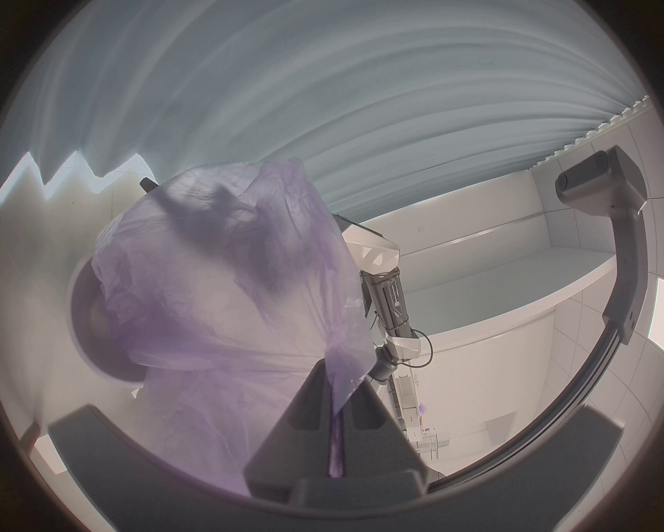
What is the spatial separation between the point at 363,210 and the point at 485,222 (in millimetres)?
1514

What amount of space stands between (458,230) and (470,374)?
1.790 m

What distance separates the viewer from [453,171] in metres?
1.087

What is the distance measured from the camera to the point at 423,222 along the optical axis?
190.5 centimetres

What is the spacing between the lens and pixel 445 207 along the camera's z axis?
1.786 metres

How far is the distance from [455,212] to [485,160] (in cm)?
89.4

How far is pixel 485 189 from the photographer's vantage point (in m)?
1.576

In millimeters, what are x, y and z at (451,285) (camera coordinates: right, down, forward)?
(1402, 219, 1884)

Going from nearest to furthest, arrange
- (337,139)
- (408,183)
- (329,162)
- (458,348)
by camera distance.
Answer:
1. (337,139)
2. (329,162)
3. (408,183)
4. (458,348)

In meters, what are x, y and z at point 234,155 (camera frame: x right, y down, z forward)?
(-0.311, -0.352, 0.465)

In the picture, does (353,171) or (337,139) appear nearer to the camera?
(337,139)

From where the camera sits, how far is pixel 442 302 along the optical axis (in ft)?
5.563

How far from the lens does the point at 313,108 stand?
0.387 metres

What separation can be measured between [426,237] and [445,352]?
1383 mm

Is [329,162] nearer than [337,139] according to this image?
No

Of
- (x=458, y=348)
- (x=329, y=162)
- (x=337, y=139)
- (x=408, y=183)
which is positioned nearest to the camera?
(x=337, y=139)

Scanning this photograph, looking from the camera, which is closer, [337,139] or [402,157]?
[337,139]

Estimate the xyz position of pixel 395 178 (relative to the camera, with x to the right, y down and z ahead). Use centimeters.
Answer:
(40.5, -57.3, 105.4)

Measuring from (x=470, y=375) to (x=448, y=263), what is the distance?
146.5 centimetres

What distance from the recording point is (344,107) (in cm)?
38.5

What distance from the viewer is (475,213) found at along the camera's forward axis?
1.689 m

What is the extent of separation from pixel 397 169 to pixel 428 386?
7.945 ft

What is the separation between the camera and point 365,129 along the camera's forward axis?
524mm
